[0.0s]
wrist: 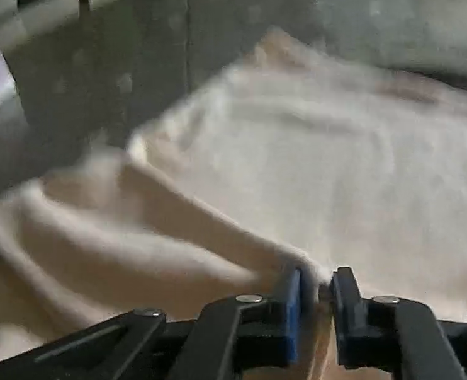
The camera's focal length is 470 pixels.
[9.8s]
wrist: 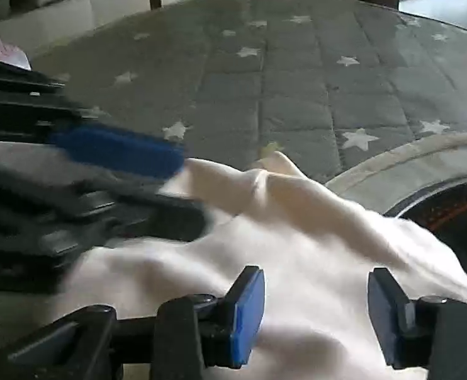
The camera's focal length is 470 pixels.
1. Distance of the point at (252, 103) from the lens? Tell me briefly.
The point at (252, 103) sits about 0.373 m away.
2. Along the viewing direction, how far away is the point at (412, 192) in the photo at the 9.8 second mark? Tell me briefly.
The point at (412, 192) in the photo at the 9.8 second mark sits about 0.270 m away.
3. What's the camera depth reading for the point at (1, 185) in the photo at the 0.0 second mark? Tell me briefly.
I'd say 0.333 m.
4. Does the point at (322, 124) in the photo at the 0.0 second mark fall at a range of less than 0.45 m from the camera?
yep
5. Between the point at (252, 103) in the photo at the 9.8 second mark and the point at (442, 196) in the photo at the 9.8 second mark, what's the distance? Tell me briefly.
It comes to 0.173 m.
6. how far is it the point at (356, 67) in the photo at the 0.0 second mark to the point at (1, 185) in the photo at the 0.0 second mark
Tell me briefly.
~0.305 m
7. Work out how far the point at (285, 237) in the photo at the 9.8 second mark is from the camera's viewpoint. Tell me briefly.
Approximately 0.201 m.
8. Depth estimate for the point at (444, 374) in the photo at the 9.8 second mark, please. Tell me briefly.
Its depth is about 0.065 m.
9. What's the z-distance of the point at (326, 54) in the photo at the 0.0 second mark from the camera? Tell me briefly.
0.402 m or so.
